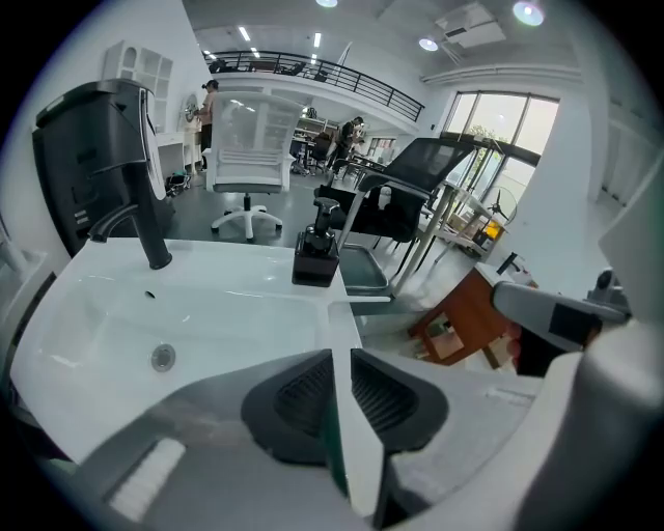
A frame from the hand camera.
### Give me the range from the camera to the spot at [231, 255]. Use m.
0.252

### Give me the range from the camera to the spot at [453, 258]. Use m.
1.982

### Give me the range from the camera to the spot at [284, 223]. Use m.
1.292

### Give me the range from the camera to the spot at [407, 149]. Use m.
0.786

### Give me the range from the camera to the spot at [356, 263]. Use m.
1.138

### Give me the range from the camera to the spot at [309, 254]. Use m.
0.220

